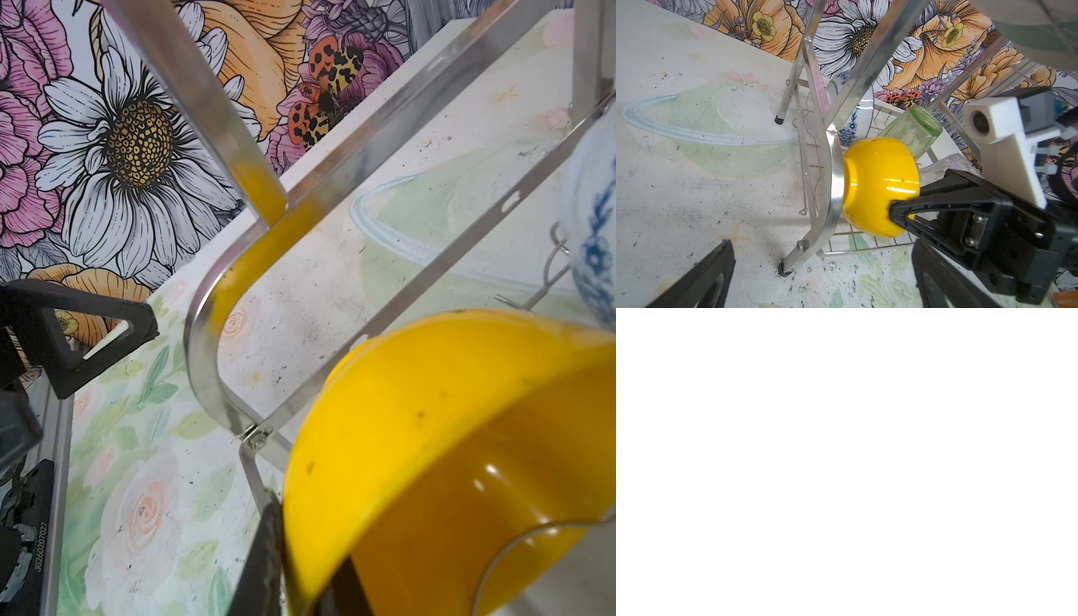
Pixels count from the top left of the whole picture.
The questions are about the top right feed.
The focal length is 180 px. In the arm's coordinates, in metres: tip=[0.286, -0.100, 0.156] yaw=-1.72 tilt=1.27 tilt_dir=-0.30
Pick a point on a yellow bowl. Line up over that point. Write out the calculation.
Yellow bowl: at (877, 182)
Where the gripper would land: (758, 294)
Offset right in the picture ≈ 0.065 m
Offset up in the picture ≈ 0.069 m
Picture right, in the arm's axes = (cos(yaw), sin(yaw)) = (cos(-1.72), sin(-1.72)) = (-0.149, -0.989)
Picture up, in the arm's axes = (-sin(yaw), cos(yaw)) = (0.989, -0.149)
Move = offset right × picture right + offset up × picture up = 0.065 × (-0.149, -0.989) + 0.069 × (0.989, -0.149) = (0.059, -0.075) m
Target = tip + move = (0.286, -0.100) + (0.059, -0.075) = (0.345, -0.175) m
Length of the move = √(0.059² + (-0.075)²) = 0.095 m
Lined up before the move (within 0.02 m)? 0.095 ≥ 0.02, so no
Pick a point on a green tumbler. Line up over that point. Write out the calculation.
Green tumbler: at (913, 132)
Where the gripper would land: (758, 294)
Offset right in the picture ≈ 0.166 m
Offset up in the picture ≈ 0.184 m
Picture right, in the arm's axes = (cos(yaw), sin(yaw)) = (cos(-1.72), sin(-1.72)) = (-0.149, -0.989)
Picture up, in the arm's axes = (-sin(yaw), cos(yaw)) = (0.989, -0.149)
Move = offset right × picture right + offset up × picture up = 0.166 × (-0.149, -0.989) + 0.184 × (0.989, -0.149) = (0.157, -0.192) m
Target = tip + move = (0.286, -0.100) + (0.157, -0.192) = (0.443, -0.292) m
Length of the move = √(0.157² + (-0.192)²) = 0.248 m
Lined up before the move (within 0.02 m)? 0.248 ≥ 0.02, so no
